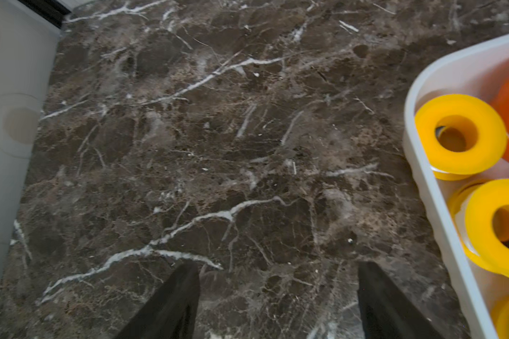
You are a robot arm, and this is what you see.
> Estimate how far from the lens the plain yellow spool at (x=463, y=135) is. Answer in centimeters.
approximately 19.0 cm
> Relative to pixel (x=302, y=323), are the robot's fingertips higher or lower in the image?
higher
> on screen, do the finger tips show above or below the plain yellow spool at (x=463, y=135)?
below
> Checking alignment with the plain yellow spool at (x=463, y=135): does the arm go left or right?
right
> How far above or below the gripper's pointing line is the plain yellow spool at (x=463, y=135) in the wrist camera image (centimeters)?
up: 0.3 cm
